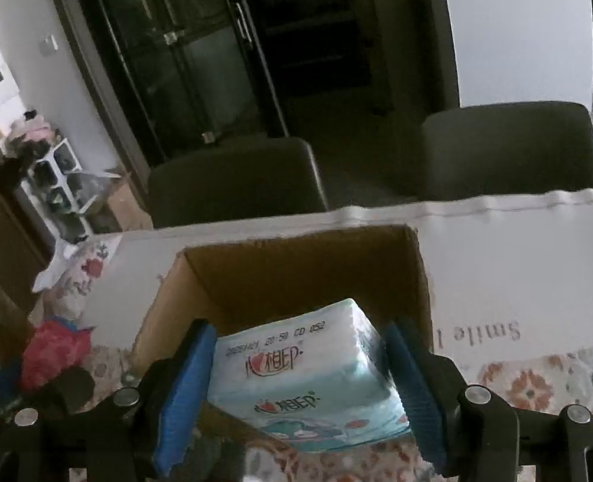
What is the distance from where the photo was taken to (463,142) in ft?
1.83

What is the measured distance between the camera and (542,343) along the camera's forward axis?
0.32 metres

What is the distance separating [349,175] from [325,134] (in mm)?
237

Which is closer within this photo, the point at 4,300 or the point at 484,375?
the point at 484,375

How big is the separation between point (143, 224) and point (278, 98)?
1.00 m

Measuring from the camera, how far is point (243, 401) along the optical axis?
93 mm

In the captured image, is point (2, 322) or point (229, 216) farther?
point (229, 216)

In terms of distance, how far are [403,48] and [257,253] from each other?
4.378ft

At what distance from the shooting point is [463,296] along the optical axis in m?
0.41

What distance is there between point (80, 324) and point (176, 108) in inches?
51.35

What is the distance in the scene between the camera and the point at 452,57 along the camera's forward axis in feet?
3.56

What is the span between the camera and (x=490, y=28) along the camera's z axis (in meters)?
0.98

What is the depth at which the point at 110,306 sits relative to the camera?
57.5 cm

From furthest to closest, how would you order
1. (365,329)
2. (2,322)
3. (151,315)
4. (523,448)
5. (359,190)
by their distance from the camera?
(359,190), (2,322), (151,315), (365,329), (523,448)

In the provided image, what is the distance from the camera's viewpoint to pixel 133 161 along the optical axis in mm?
1697

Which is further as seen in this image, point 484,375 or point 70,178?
point 70,178

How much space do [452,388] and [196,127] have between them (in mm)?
1745

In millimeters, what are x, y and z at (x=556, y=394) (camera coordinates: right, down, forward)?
(262, 158, 275)

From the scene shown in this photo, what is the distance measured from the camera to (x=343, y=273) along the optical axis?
1.161 ft

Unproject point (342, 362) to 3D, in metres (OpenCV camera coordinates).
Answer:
(0.012, 0.031, 0.090)

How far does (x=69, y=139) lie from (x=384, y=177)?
1.68 m

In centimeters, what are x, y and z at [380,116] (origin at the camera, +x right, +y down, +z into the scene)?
(37.1, -55.3, 152.3)

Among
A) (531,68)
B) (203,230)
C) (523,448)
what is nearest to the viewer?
(523,448)
